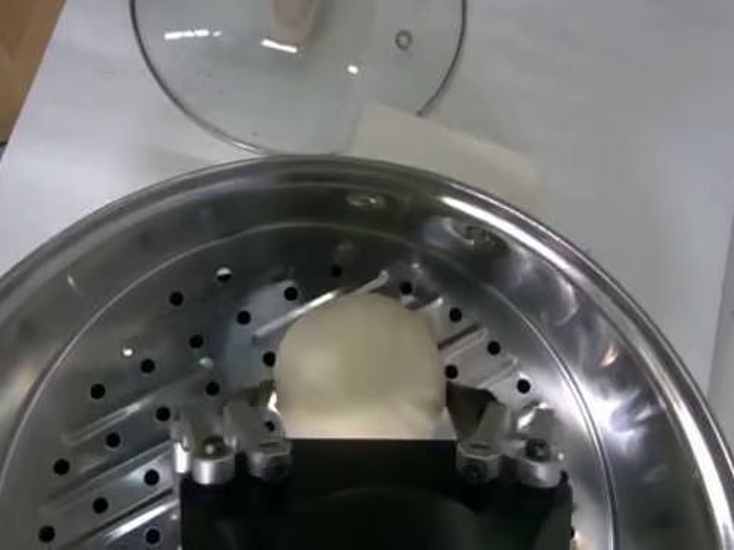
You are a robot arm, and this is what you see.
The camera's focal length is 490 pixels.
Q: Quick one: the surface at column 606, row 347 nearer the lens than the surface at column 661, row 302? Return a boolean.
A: True
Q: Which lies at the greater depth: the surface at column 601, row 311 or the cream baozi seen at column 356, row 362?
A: cream baozi seen at column 356, row 362
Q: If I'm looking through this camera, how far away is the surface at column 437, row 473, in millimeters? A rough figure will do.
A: 150
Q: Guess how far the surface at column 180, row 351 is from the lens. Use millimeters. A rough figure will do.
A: 225
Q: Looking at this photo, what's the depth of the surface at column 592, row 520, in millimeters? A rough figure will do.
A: 225
